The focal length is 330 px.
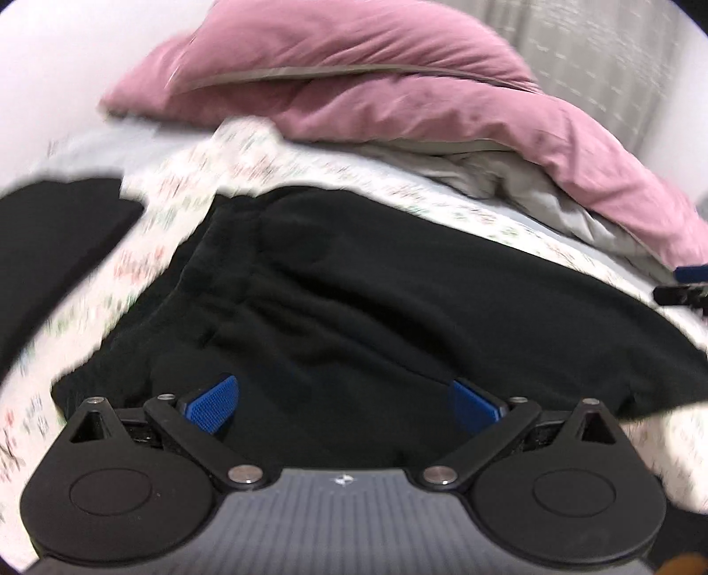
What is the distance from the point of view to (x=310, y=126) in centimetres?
50.5

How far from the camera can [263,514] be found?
47 millimetres

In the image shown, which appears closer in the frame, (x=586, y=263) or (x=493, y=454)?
(x=493, y=454)

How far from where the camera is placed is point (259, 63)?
0.43 meters

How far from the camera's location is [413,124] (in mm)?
463

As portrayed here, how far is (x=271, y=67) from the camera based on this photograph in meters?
0.43

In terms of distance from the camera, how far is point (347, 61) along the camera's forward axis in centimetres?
42.9

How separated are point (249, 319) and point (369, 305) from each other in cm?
7.9

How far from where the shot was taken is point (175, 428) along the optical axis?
0.07 meters

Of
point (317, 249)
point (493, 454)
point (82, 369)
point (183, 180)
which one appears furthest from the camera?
point (183, 180)

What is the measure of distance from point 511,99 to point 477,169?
144mm

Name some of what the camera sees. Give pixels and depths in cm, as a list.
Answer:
- elastic waistband (230, 261): 22.8 cm
- pink duvet (398, 89): 45.3 cm
- black pants (398, 301): 21.3 cm
- floral cloth (275, 163): 41.7 cm

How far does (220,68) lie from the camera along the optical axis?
437 mm

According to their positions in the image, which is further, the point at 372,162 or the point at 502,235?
the point at 372,162

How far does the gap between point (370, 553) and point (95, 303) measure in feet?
0.84

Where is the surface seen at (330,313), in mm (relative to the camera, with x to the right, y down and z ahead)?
(-7, 10, 208)

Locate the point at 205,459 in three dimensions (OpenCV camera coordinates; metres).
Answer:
(-0.031, 0.036, 0.062)

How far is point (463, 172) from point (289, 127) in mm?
310
